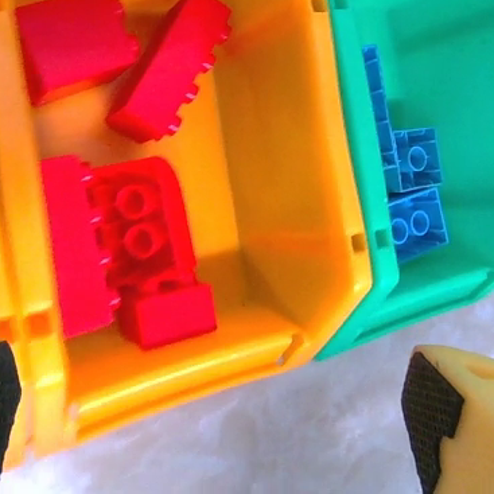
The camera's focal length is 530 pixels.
by how far is the green bin at (469,50) above or below the gripper axis in the wrist cam image
No need to be exact. Don't use digits.
one centimetre up
Am I to the right of the green bin at (469,50), meaning I should slide left? Return a boolean.
false
What's the approach distance from the fingertips to the green bin at (469,50)? No need to be exact. Don't use digits.
twenty centimetres
